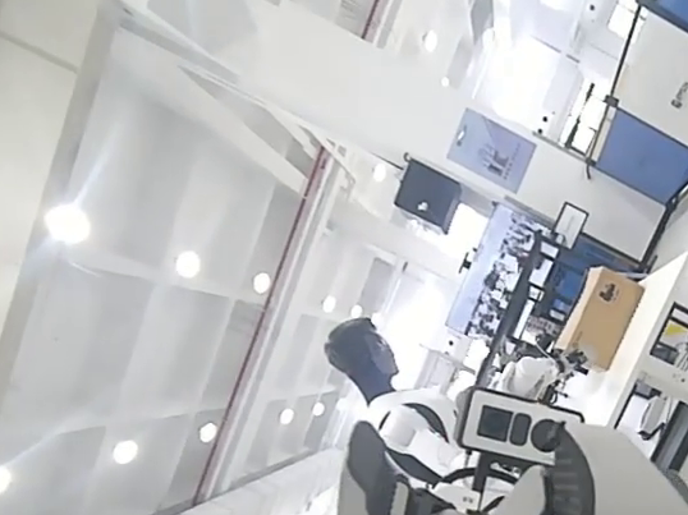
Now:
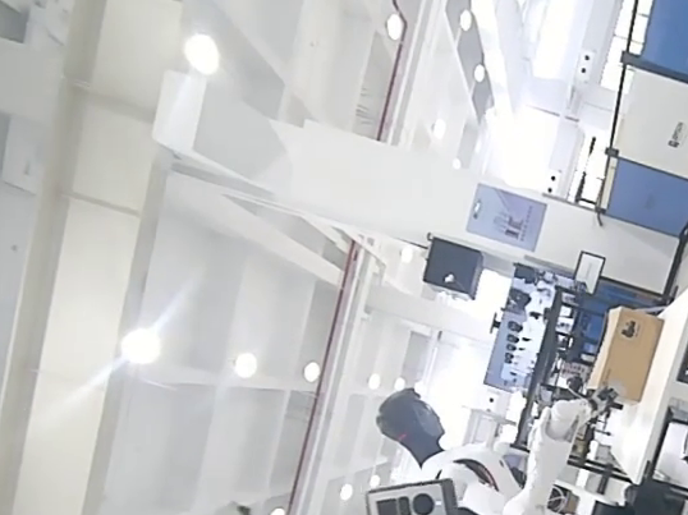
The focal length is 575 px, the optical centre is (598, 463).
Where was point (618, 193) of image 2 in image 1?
[611, 146]
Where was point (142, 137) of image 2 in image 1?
out of view
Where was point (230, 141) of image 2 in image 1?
[193, 5]
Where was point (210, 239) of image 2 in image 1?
[157, 115]
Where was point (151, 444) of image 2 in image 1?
[68, 334]
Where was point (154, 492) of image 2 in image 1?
[67, 388]
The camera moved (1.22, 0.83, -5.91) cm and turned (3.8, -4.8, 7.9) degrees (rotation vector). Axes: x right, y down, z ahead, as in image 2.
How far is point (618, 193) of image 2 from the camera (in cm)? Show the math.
In image 1: (611, 146)
Lens distortion: small
Without the rotation = (611, 146) rotated by (-3.8, 4.8, -7.9) degrees = (618, 191)
Parallax in y = 191 - 193 = -2 px, too small to triangulate
Estimated depth ~ 482.4 cm
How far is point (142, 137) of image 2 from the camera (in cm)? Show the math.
In image 1: out of view, so can't triangulate
Estimated depth ~ 276.7 cm
